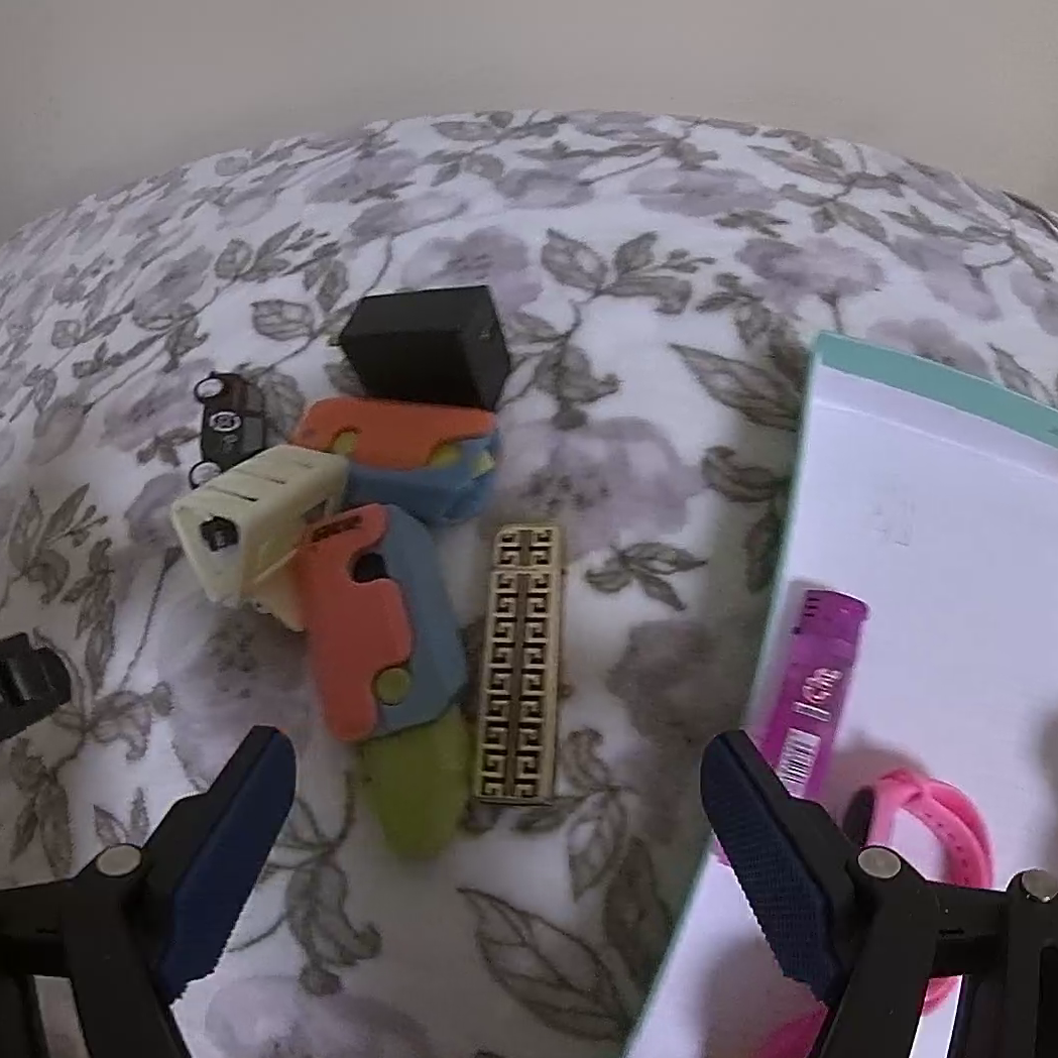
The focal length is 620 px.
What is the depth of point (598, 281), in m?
0.245
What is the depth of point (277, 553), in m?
0.176
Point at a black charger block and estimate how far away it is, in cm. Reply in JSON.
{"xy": [433, 348], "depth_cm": 19.7}
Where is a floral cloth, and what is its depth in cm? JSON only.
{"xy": [388, 1013], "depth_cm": 13.8}
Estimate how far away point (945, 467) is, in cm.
17.5
